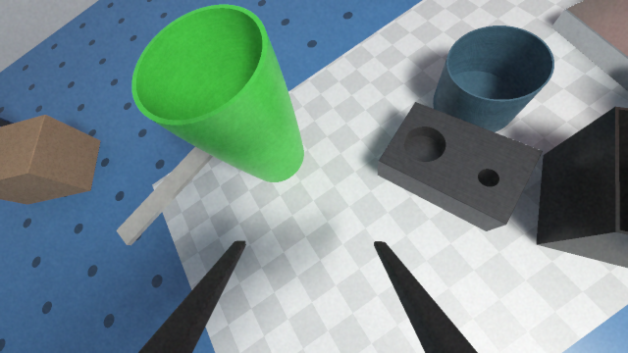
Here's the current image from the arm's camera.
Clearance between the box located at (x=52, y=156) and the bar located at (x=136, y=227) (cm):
7.7
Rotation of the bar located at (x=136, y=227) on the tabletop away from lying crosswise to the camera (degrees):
49
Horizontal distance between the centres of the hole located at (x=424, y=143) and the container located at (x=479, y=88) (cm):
8.1
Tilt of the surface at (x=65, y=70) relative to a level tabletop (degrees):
0
